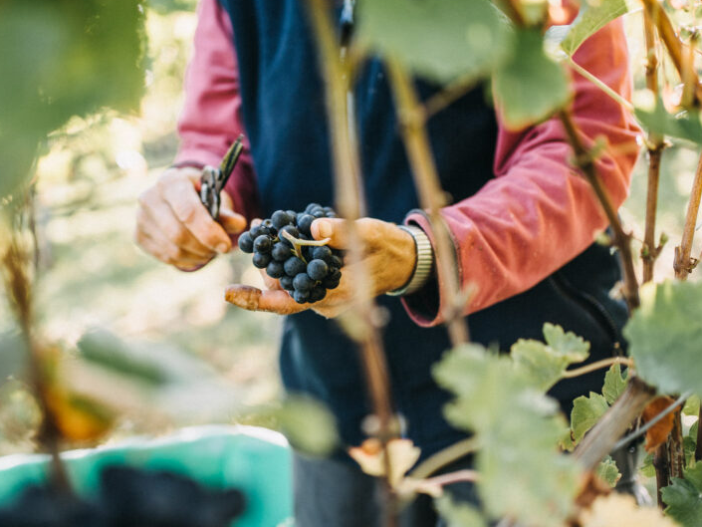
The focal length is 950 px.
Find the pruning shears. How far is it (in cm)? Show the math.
Location: (218, 178)
Edges: (207, 211), (239, 134)
Span in the image = √((239 - 207)² + (211 - 134)²) = 83 px
Real span ≈ 9.3 cm
Distance = focal length · real span / span in the image = 950 · 9.3 / 83 = 106.4 cm
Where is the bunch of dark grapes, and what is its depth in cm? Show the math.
Location: (295, 253)
Edges: (261, 221), (334, 288)
Span in the image = √((334 - 261)² + (288 - 221)²) = 99 px
Real span ≈ 9.2 cm
Distance = focal length · real span / span in the image = 950 · 9.2 / 99 = 88.3 cm
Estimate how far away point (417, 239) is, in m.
0.874
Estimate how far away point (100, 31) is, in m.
0.431
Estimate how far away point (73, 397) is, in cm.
43.0
